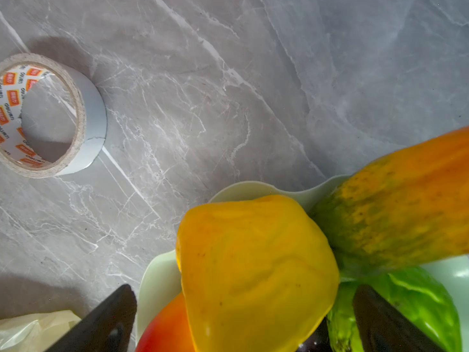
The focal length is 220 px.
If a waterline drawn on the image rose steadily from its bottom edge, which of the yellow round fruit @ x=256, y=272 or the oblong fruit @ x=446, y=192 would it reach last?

The oblong fruit

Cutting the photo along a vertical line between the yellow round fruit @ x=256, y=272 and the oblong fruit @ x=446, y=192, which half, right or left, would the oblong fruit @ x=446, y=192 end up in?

Right

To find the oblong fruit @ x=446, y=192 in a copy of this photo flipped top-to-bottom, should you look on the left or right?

Right

